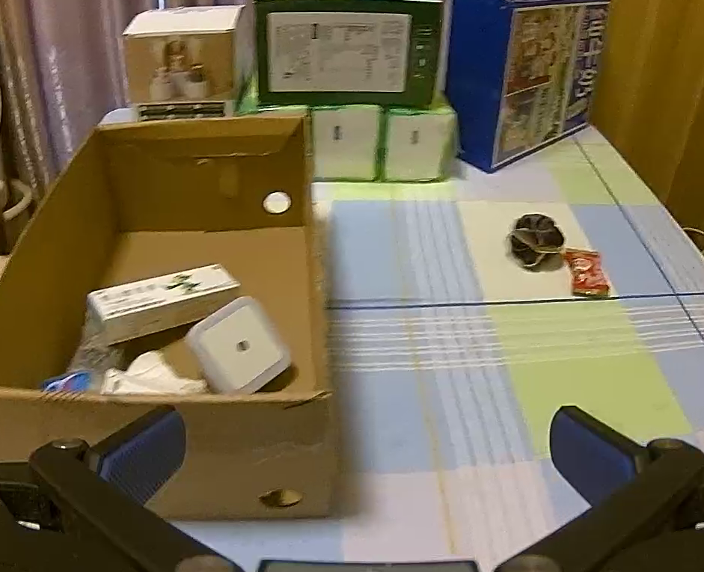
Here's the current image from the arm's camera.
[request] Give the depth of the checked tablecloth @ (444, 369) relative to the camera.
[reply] 0.46 meters
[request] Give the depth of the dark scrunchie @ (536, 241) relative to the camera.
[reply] 0.55 meters
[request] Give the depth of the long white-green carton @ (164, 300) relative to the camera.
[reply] 0.45 meters
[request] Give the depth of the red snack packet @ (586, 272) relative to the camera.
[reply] 0.55 meters
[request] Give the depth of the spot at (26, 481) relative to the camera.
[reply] 0.08 meters
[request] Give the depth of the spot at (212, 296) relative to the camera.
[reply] 0.48 meters
